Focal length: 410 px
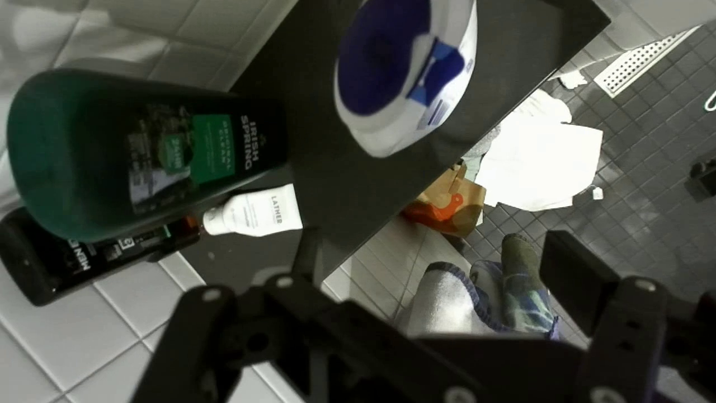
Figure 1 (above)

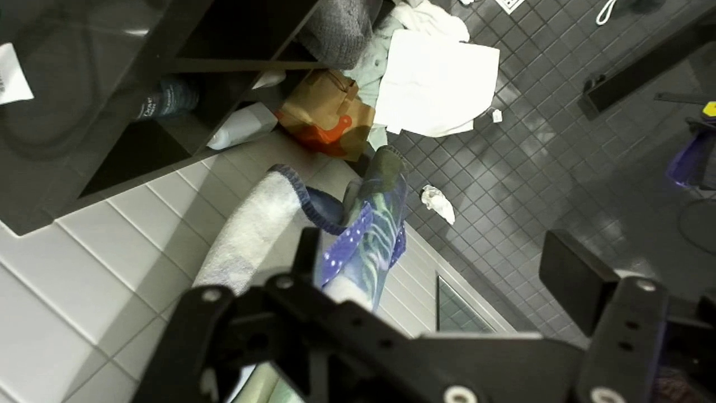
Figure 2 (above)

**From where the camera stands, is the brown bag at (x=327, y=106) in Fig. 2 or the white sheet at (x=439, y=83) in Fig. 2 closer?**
brown bag

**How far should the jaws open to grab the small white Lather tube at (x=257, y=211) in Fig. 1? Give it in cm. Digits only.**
4.7

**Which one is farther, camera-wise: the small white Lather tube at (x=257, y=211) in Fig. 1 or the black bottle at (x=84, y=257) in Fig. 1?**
small white Lather tube

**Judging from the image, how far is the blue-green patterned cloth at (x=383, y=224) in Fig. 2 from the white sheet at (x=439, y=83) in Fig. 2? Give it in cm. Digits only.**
71.9

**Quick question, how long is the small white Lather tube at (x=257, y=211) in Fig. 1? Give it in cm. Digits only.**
10.0

